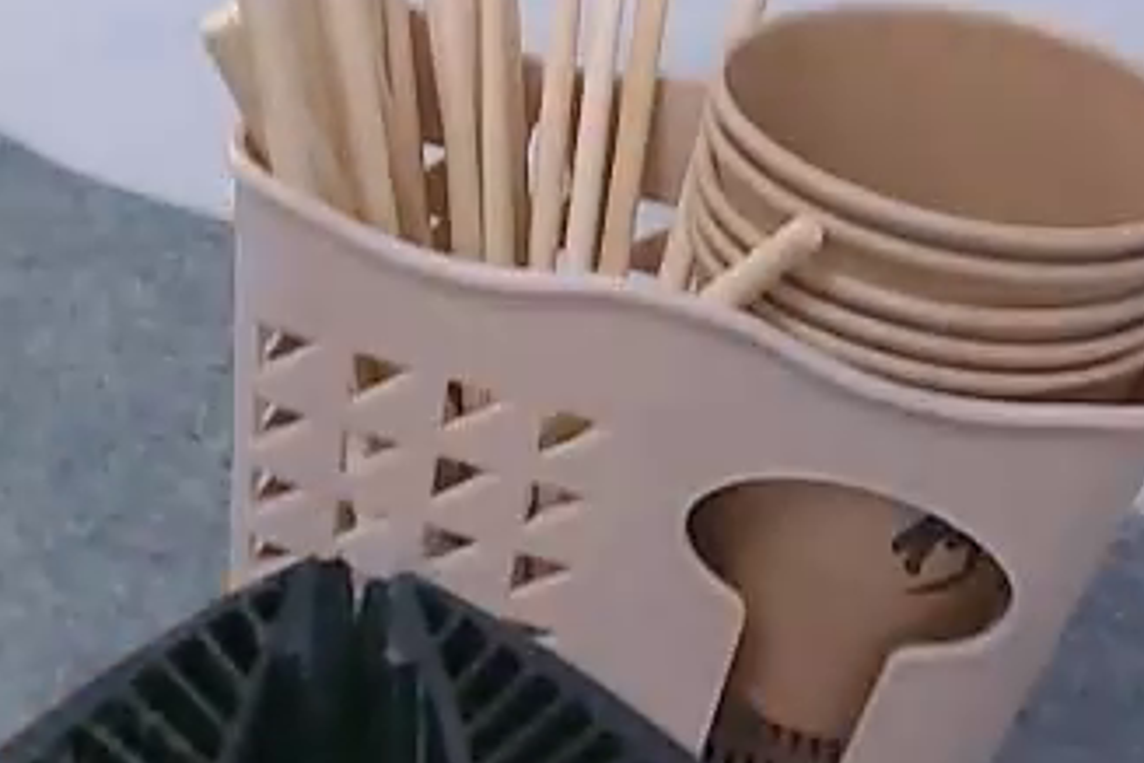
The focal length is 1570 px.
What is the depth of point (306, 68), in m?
0.23
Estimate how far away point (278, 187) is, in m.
0.23
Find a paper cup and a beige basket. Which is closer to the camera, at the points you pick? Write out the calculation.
Paper cup: pixel (960, 131), depth ≈ 25.2 cm
Beige basket: pixel (634, 397), depth ≈ 21.9 cm
Comparison: 21.9 < 25.2
Closer: beige basket
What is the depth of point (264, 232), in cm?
23.1
